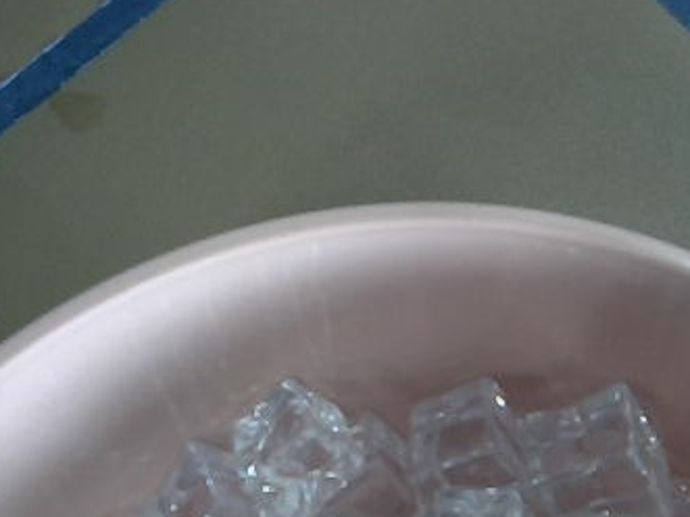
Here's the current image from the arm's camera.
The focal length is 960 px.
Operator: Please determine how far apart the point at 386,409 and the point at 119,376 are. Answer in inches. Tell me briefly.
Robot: Roughly 2.3 inches in a straight line.
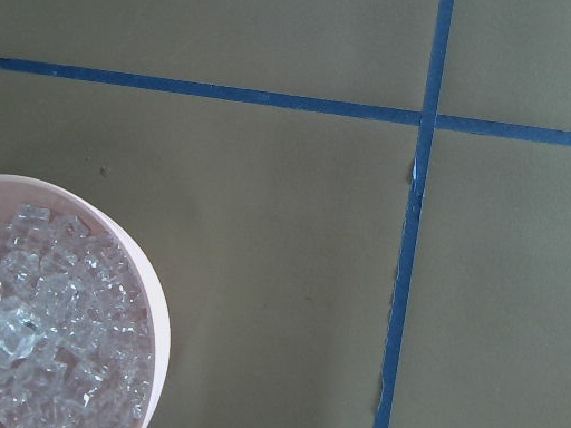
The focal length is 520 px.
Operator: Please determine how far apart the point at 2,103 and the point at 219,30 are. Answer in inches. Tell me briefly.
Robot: Roughly 7.2 inches in a straight line.
